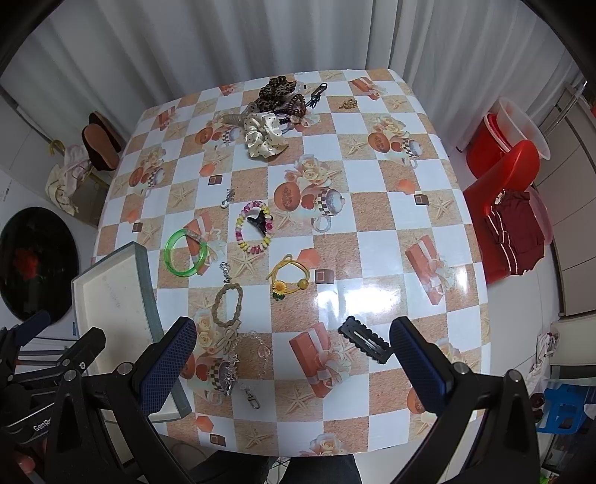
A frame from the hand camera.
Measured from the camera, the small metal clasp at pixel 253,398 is 267 mm away.
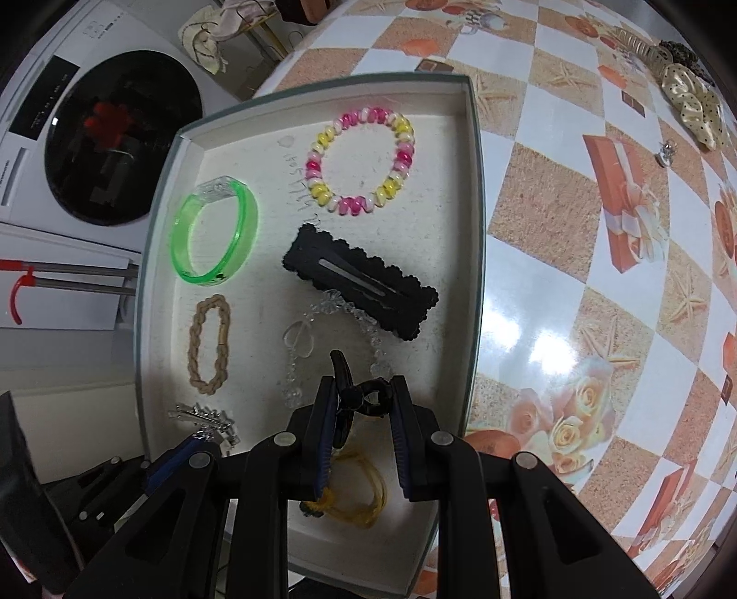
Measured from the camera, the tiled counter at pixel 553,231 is 121 mm away.
